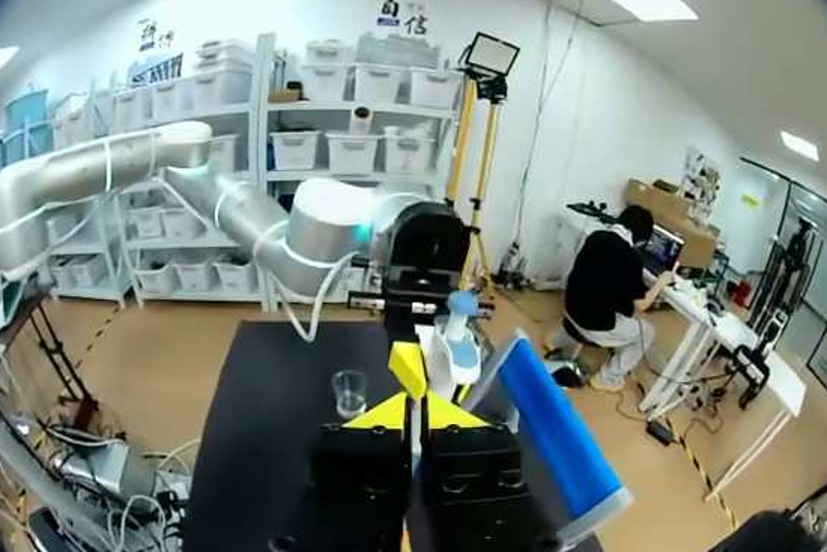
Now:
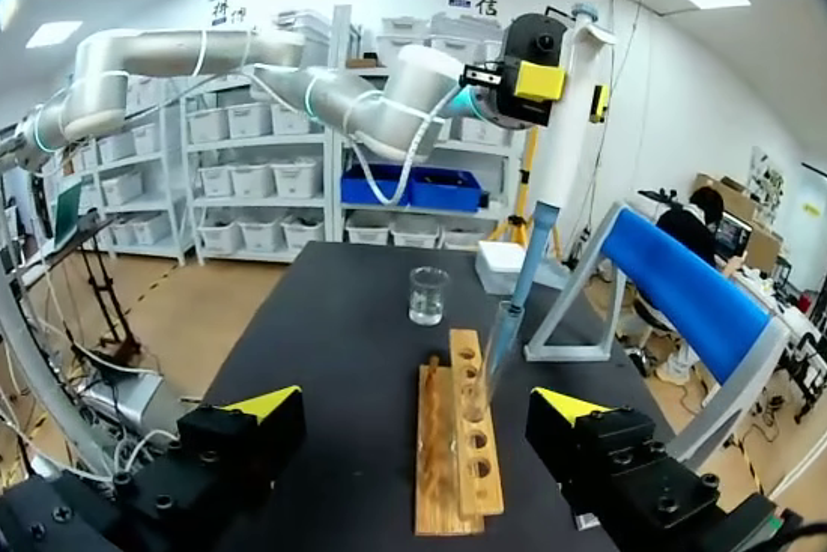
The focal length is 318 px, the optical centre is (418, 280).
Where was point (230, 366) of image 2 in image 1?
[200, 473]
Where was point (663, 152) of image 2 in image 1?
[594, 162]
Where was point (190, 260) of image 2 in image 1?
[130, 302]
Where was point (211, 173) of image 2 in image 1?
[142, 215]
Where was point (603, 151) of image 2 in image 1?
[531, 167]
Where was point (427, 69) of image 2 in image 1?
[327, 223]
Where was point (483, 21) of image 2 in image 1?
[411, 41]
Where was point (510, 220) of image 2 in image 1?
hidden
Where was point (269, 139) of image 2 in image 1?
hidden
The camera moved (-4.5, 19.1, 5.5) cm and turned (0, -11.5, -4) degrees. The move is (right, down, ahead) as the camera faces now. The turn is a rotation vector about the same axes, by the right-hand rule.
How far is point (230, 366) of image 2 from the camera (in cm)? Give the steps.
Same point in image 1: (200, 473)
Lens distortion: too large to triangulate
Depth ≈ 41.0 cm
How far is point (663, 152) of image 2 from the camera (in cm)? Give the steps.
Same point in image 1: (594, 162)
Lens distortion: too large to triangulate
Depth ≈ 209.9 cm
